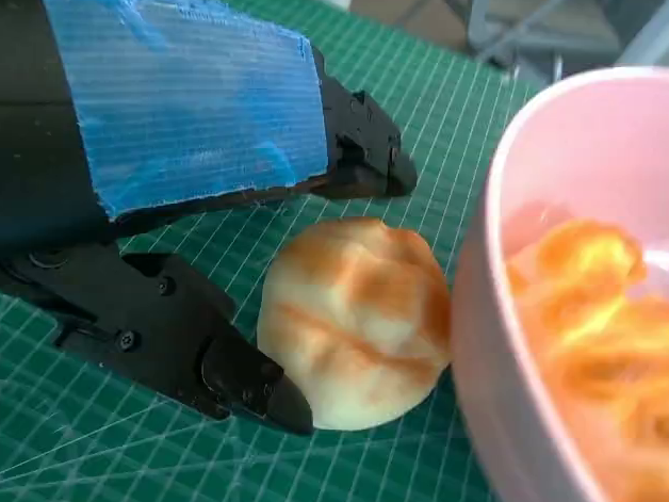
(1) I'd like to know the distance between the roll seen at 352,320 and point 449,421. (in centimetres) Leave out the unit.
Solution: 6.5
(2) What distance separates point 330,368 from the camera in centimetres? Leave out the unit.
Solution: 13.3
